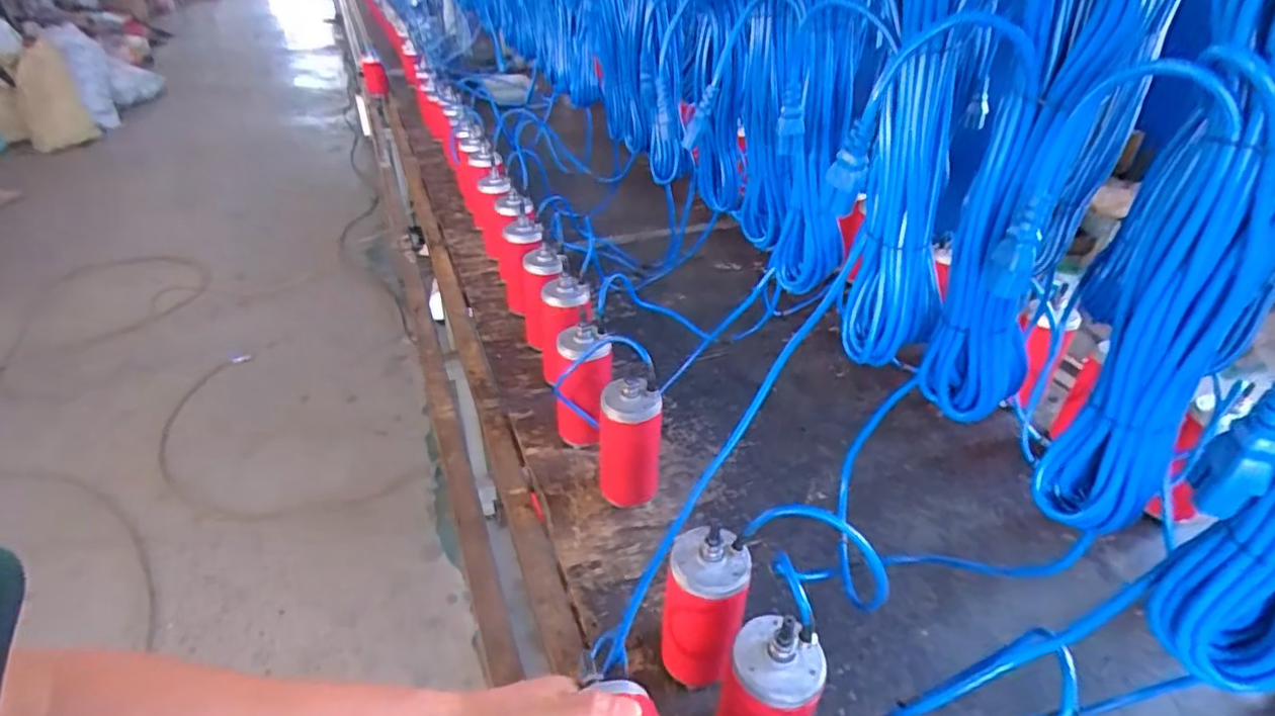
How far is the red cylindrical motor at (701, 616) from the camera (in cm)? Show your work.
Edges: (715, 525), (694, 688)
Physical span: about 16.2 cm
Apparent span = sqrt((715 - 694)^2 + (688 - 525)^2) = 164 px
Focal length: about 650 px
Depth = focal length * physical span / apparent span = 650 * 16.2 / 164 = 64.2 cm
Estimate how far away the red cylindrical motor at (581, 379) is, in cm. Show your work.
Edges: (585, 324), (582, 447)
Physical span: about 17.5 cm
Apparent span = sqrt((585 - 582)^2 + (447 - 324)^2) = 123 px
Depth = focal length * physical span / apparent span = 650 * 17.5 / 123 = 92.5 cm
